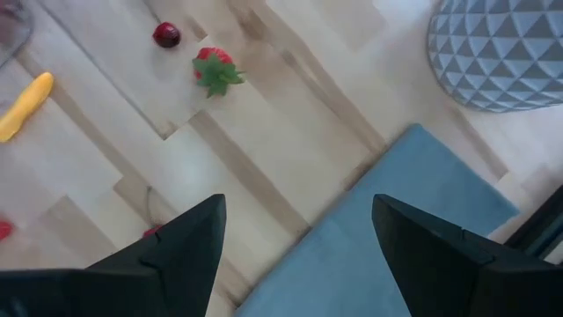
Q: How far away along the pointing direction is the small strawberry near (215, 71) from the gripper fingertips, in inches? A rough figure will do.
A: 5
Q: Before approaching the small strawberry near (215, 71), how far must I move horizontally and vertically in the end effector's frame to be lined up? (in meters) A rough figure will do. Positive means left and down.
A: (0.06, -0.04)
